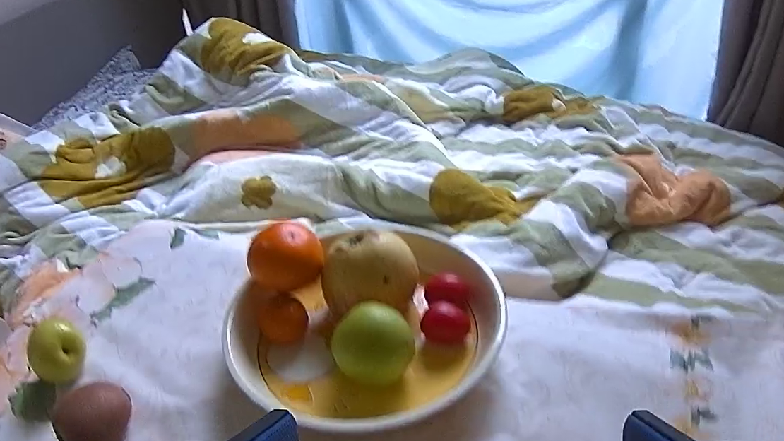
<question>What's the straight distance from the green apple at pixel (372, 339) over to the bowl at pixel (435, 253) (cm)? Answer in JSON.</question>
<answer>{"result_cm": 12.4}</answer>
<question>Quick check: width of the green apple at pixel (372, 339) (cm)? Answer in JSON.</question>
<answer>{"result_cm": 5.0}</answer>
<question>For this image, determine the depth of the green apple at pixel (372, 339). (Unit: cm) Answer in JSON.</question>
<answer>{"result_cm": 31.7}</answer>
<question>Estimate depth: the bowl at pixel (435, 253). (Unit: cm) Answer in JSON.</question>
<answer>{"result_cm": 42.0}</answer>
